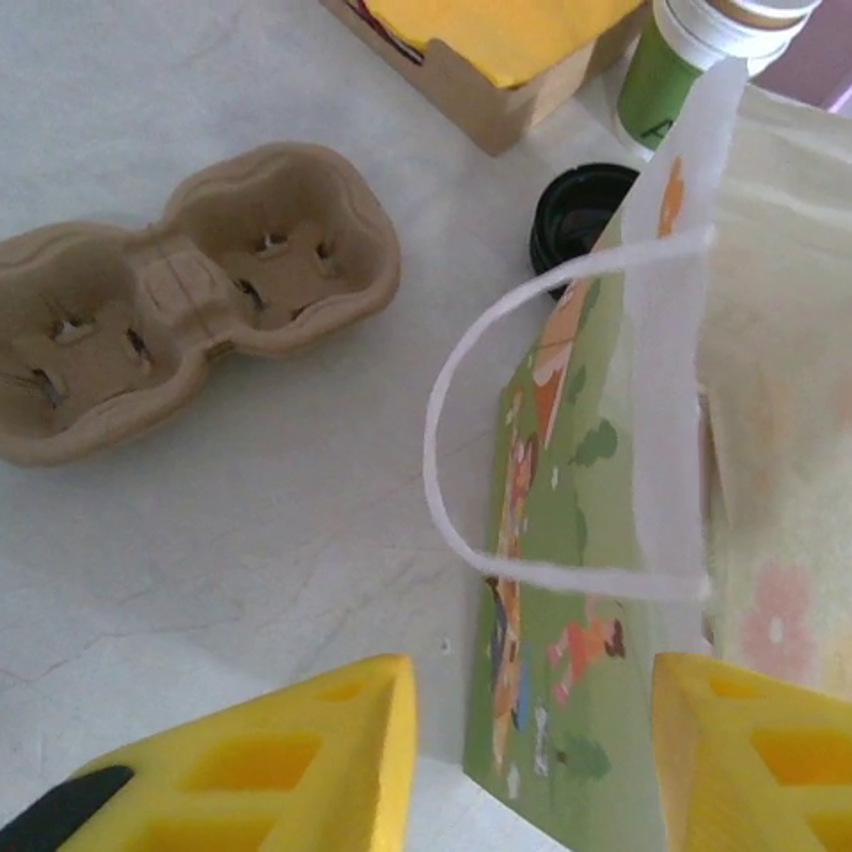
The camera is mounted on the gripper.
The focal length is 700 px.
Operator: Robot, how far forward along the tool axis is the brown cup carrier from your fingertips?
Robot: ~27.6 cm
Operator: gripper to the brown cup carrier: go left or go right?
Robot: left
